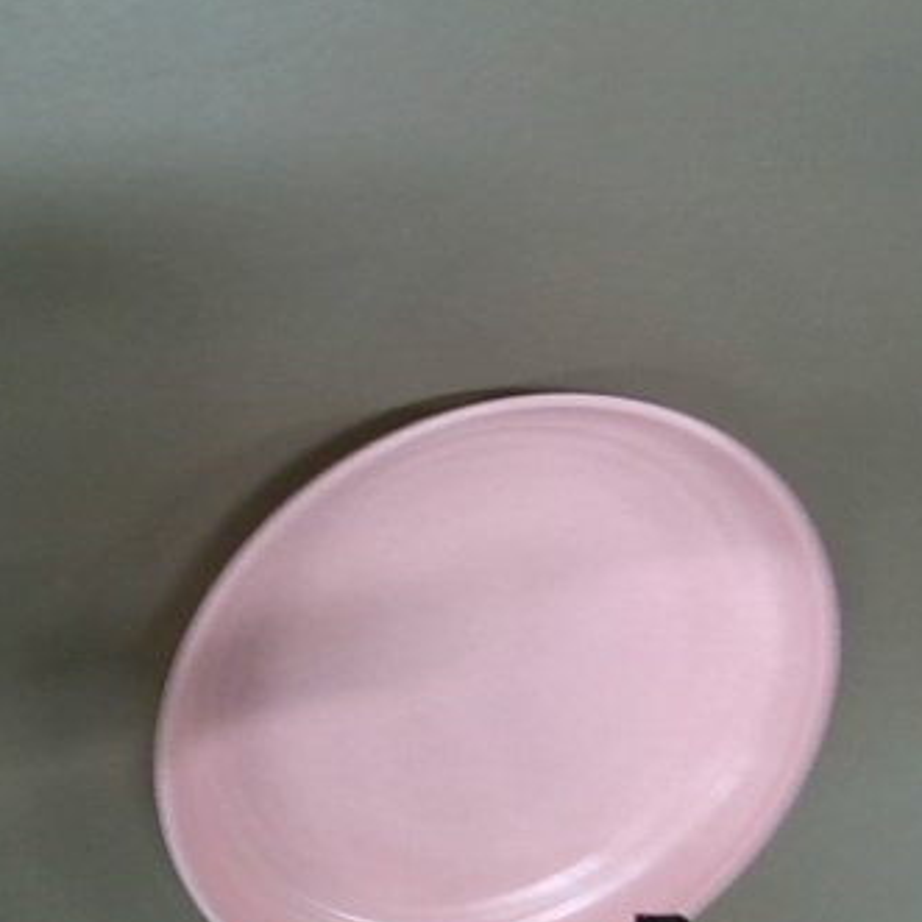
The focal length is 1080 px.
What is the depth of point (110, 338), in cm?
25.3
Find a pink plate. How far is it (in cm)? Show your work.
Pixel: (497, 706)
Endpoints: (198, 903), (793, 500)
Size in pixels = sqrt((793 - 198)**2 + (903 - 500)**2) = 719 px
Actual size ~ 19.6 cm
Depth = focal length * actual size / size in pixels = 1080 * 19.6 / 719 = 29.4 cm
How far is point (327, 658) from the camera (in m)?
0.299
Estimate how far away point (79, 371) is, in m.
0.254
